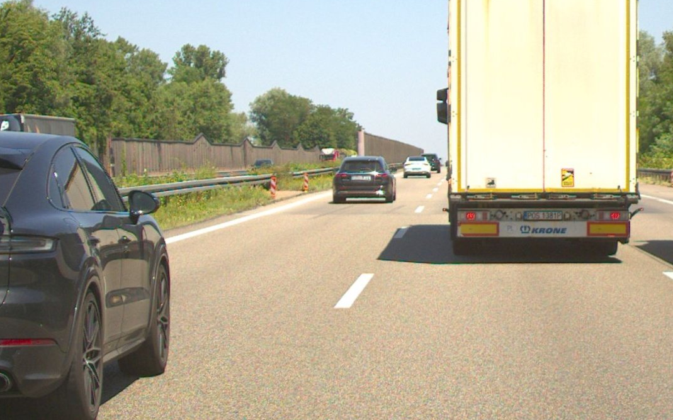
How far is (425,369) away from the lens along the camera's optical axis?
15041 mm

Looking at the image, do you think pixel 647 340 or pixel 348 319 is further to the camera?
pixel 348 319

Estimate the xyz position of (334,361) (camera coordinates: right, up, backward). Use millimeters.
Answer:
(-12, -1092, -15740)

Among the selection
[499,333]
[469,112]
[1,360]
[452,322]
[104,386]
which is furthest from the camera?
[469,112]

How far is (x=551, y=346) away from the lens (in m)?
16.8

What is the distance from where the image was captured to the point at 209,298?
2233 cm

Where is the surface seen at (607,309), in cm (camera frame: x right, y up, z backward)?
(261, -95, -2069)

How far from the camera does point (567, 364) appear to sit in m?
15.4

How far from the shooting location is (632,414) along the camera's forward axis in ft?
41.1

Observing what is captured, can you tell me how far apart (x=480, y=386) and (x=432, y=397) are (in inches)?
25.5

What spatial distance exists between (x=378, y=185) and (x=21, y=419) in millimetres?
55255

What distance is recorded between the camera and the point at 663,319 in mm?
19565

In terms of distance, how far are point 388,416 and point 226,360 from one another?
3544 mm

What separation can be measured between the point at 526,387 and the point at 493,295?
8.86 meters

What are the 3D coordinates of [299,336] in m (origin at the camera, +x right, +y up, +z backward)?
(-0.31, -1.04, -17.91)

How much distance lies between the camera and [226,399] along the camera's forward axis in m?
13.3

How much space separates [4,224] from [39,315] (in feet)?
1.52

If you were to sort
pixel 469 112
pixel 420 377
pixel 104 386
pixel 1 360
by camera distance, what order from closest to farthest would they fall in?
pixel 1 360 → pixel 104 386 → pixel 420 377 → pixel 469 112

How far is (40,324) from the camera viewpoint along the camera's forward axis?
10261mm

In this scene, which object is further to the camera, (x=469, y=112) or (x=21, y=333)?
(x=469, y=112)

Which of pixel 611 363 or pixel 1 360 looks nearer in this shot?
pixel 1 360

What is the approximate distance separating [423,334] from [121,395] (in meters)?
5.83

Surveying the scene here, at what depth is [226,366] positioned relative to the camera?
15366 millimetres
